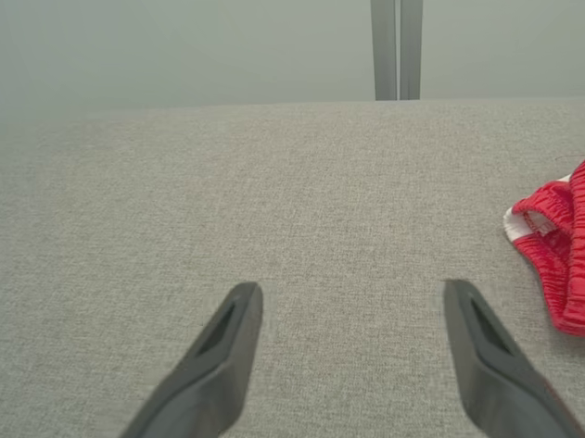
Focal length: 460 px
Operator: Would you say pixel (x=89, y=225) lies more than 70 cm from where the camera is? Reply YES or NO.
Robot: NO
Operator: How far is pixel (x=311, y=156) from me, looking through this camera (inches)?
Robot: 14.5 in, roughly.
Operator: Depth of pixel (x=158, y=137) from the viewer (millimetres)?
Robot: Depth: 447 mm.
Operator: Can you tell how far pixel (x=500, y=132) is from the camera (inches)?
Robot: Looks like 14.4 in.
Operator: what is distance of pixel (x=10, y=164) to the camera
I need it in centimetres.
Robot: Its depth is about 44.6 cm.
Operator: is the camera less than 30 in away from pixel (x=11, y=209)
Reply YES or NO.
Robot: YES
